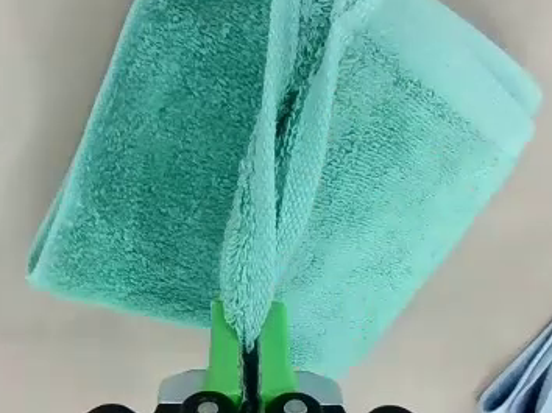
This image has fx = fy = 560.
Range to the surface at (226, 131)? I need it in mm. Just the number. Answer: 202
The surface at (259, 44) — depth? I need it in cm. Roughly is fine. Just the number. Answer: 19
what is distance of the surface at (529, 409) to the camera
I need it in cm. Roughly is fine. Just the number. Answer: 41
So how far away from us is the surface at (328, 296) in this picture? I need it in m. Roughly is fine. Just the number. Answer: 0.23
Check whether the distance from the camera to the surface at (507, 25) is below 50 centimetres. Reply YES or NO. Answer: YES
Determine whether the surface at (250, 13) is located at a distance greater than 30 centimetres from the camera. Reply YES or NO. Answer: NO
